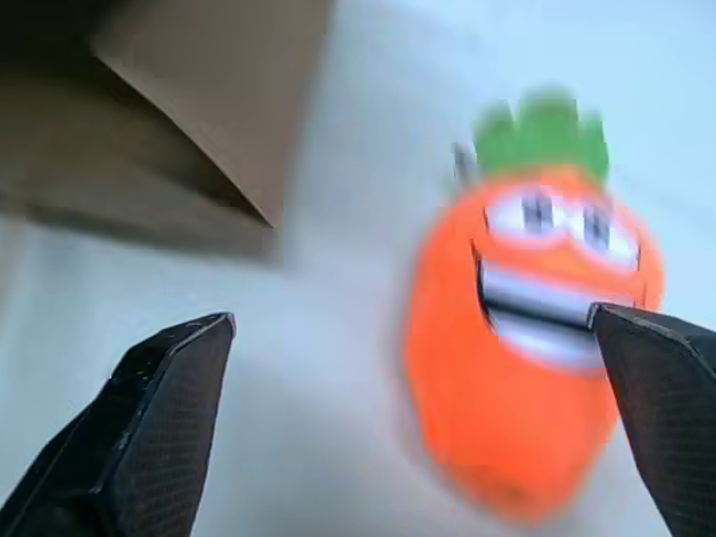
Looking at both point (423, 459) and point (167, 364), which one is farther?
point (423, 459)

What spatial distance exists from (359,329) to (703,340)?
8.7 cm

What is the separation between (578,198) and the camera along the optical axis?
0.485ft

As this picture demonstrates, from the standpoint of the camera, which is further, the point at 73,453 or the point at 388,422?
the point at 388,422

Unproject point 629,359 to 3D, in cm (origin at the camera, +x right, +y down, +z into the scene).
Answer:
(4.6, 1.6, 8.9)

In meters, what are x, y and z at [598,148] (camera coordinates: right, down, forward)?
(0.082, -0.041, 0.180)

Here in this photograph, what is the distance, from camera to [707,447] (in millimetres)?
68

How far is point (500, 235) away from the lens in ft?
0.455

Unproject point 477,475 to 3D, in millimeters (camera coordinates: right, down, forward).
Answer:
(28, 48, 122)

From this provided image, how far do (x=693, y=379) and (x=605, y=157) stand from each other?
128 mm

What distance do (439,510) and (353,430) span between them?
1.04 inches

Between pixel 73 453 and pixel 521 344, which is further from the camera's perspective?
pixel 521 344

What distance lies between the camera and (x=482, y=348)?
0.412ft

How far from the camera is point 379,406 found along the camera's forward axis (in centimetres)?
13.3

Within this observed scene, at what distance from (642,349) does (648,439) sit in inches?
0.56

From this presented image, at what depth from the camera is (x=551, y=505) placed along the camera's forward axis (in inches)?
4.66

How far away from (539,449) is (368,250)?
7.4cm

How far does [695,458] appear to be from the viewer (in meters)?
0.070

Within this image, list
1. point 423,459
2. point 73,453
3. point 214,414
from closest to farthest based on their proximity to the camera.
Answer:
point 73,453 < point 214,414 < point 423,459

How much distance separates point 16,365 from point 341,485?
0.269 feet

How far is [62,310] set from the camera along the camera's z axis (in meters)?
0.134

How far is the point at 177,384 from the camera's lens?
75 millimetres

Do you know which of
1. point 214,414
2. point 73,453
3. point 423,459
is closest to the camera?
point 73,453
